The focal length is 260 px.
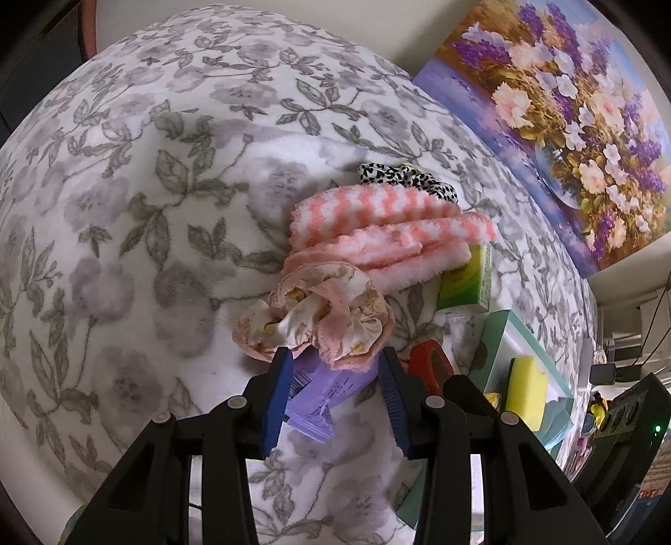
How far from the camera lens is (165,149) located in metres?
0.16

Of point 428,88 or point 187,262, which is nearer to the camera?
point 187,262

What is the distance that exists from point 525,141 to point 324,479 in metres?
0.54

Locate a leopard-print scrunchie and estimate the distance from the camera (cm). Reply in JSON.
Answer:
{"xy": [402, 178], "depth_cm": 20.9}

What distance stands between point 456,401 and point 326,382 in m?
0.08

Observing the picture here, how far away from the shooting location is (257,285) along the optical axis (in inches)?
6.71

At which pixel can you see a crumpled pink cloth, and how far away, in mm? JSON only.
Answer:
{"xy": [318, 315], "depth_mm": 131}

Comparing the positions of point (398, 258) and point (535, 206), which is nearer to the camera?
point (398, 258)

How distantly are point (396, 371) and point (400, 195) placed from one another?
0.434 feet

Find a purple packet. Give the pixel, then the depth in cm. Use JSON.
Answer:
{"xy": [322, 398], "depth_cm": 13.8}

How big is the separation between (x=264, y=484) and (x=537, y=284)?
416mm

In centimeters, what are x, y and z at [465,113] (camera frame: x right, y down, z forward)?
(22.1, -29.3, 31.8)

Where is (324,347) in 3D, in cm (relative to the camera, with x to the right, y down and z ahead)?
(-0.5, 3.1, 13.0)

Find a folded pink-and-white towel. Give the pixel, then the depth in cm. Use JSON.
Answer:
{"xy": [386, 235], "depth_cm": 15.8}

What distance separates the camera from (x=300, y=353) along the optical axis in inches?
5.80

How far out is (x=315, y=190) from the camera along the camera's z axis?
202 mm

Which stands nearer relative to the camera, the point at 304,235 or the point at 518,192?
the point at 304,235

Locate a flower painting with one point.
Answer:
(566, 118)

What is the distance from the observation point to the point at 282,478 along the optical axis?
144 mm

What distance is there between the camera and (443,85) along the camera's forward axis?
0.29 meters

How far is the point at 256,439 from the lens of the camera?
66 mm

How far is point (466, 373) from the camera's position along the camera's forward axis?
217 mm
